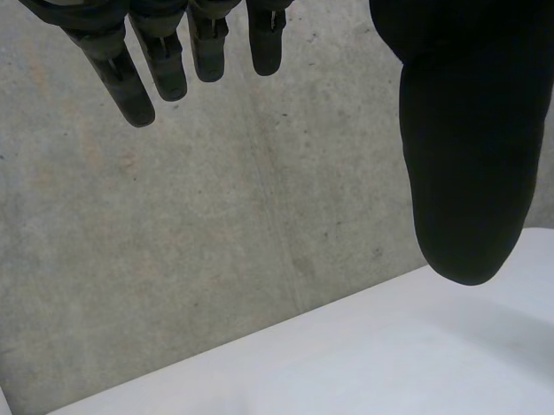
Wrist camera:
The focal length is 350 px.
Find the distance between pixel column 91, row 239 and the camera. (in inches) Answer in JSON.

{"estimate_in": 25.5}

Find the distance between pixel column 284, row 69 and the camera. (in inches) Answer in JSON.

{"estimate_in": 28.5}

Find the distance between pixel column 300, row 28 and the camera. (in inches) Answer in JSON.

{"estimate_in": 28.6}

